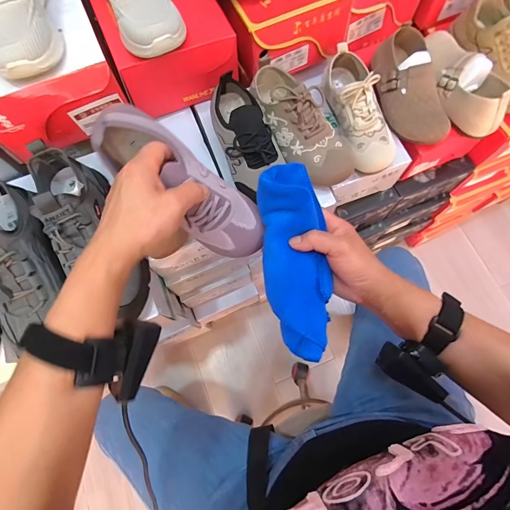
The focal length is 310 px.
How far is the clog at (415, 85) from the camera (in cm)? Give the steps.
Edge pixels: (399, 28), (435, 144)
Real size across the line of sight ≈ 21.9 cm
Size in pixels = √((435 − 399)² + (144 − 28)²) = 121 px
Distance = focal length × real size ÷ size in pixels = 310 × 21.9 ÷ 121 = 56.1 cm
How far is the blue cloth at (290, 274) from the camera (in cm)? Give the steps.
Edge pixels: (285, 164), (309, 362)
Real size across the line of sight ≈ 22.6 cm
Size in pixels = √((309 − 285)² + (362 − 164)²) = 199 px
Distance = focal length × real size ÷ size in pixels = 310 × 22.6 ÷ 199 = 35.2 cm
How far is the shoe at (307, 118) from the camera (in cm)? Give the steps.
Edge pixels: (259, 57), (345, 180)
Real size across the line of sight ≈ 23.8 cm
Size in pixels = √((345 − 259)² + (180 − 57)²) = 150 px
Distance = focal length × real size ÷ size in pixels = 310 × 23.8 ÷ 150 = 49.2 cm
